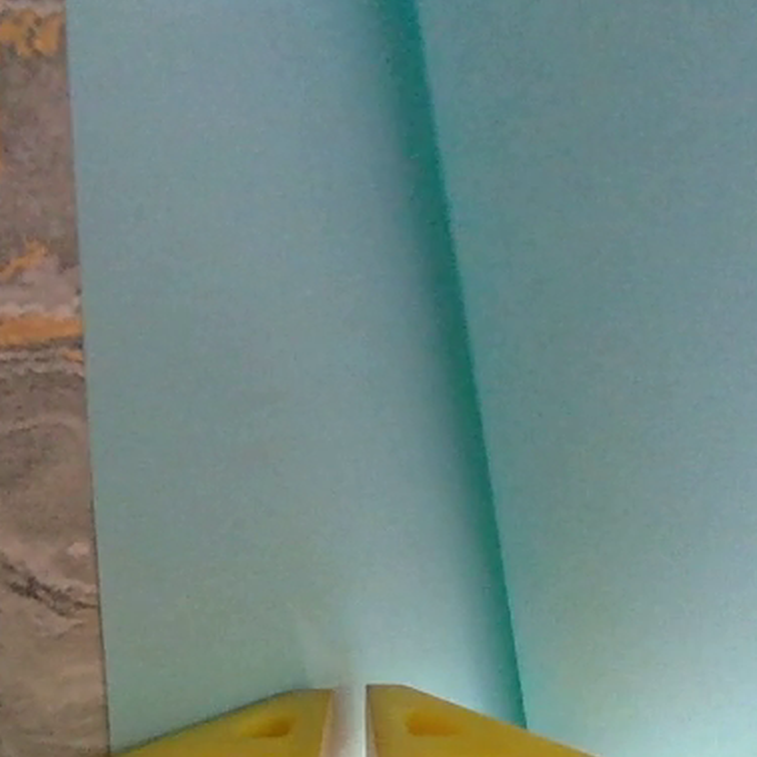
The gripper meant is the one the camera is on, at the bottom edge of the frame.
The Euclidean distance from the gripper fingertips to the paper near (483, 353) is 5 cm.
